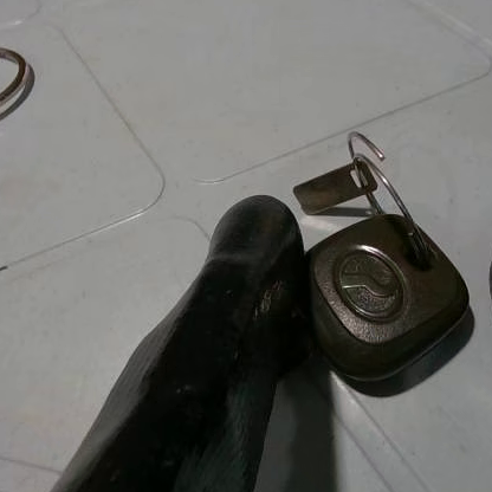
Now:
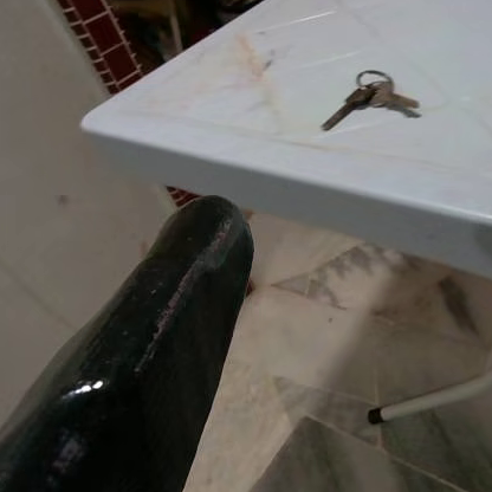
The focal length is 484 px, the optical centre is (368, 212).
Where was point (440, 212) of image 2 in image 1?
out of view
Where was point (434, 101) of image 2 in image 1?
out of view
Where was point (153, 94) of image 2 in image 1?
out of view
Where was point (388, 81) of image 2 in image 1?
out of view
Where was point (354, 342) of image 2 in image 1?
hidden
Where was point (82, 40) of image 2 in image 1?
out of view
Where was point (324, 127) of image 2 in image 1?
out of view
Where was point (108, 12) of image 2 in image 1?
out of view
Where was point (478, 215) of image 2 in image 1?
out of view
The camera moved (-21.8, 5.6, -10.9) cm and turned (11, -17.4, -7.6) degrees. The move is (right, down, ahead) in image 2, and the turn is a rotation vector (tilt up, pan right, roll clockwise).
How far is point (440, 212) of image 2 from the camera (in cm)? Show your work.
In image 1: out of view, so can't triangulate
Estimated depth ≈ 25.2 cm
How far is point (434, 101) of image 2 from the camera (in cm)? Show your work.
In image 1: out of view, so can't triangulate
Estimated depth ≈ 32.8 cm
